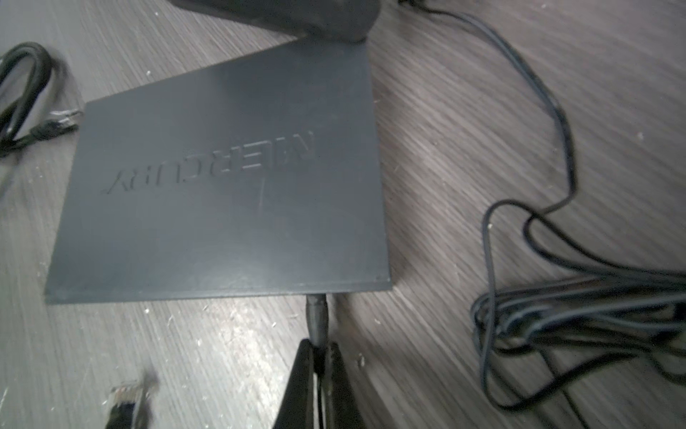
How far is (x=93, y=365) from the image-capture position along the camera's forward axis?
12.8 centimetres

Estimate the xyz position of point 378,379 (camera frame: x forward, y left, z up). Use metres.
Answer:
(0.092, -0.019, -0.058)

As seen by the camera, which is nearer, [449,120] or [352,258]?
[352,258]

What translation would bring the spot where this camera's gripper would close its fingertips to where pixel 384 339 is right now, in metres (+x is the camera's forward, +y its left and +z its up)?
(0.001, -0.023, 0.005)

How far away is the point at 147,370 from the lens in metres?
0.119

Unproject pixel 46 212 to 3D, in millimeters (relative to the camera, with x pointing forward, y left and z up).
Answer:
(169, 200, 3)

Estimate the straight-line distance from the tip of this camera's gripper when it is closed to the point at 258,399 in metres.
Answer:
0.037

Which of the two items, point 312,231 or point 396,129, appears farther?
point 396,129

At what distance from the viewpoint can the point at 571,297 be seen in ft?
0.270

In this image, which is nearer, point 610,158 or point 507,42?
point 610,158

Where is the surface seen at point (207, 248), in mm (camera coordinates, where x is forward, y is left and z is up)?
(103, 52, -13)

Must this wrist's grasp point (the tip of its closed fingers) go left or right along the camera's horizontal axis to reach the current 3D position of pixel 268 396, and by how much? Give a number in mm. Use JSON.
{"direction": "left", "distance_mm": 24}

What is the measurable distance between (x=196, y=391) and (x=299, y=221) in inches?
3.52

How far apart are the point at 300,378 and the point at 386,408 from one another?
39 millimetres

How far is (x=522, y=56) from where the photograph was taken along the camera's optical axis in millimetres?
109

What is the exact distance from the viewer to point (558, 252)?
88mm

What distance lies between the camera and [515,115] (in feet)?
0.341

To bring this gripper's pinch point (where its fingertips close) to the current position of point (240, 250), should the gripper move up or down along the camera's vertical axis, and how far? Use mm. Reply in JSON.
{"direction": "up", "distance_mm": 38}

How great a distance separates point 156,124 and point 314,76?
3.64 inches

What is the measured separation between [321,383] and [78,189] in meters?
0.161

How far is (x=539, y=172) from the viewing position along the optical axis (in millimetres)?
96

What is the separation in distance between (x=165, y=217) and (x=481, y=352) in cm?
14.3

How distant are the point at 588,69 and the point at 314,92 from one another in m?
0.117

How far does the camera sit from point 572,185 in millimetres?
92

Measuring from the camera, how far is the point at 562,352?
0.081 meters
